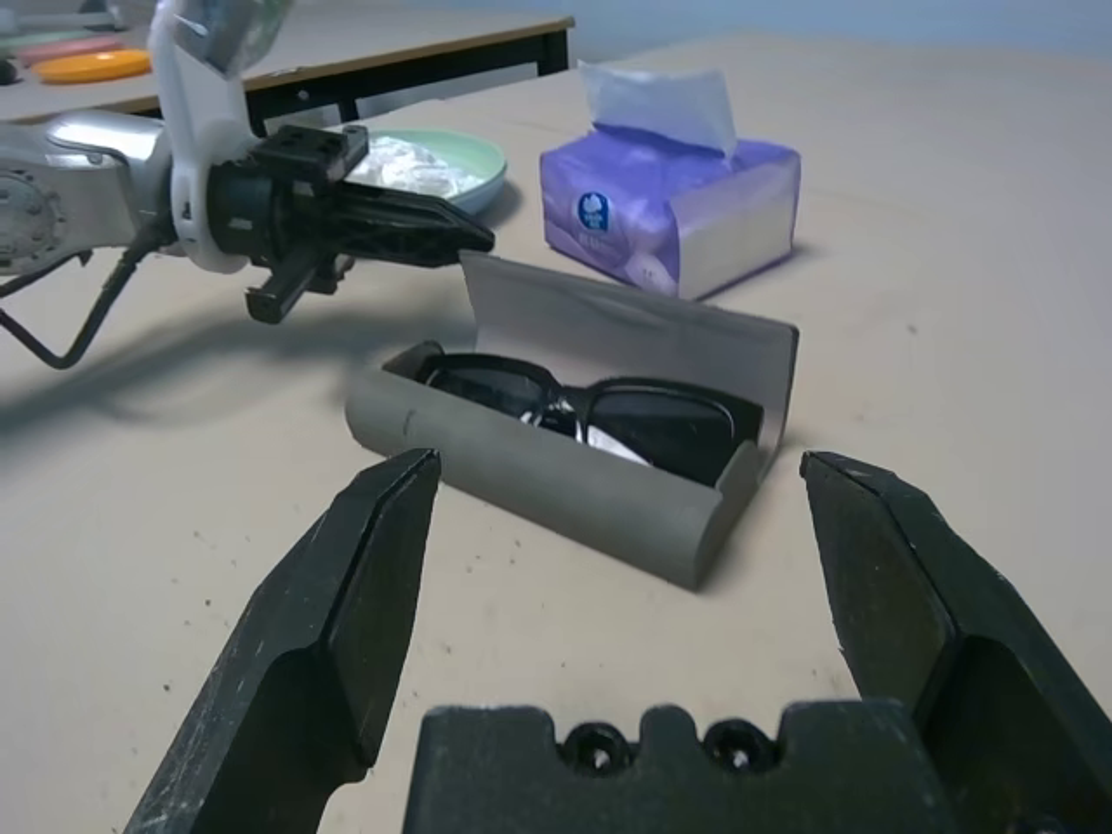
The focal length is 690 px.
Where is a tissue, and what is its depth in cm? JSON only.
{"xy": [673, 207], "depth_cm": 33.4}
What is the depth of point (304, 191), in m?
0.280
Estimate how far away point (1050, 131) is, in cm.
59.5
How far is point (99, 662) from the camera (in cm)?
19.7
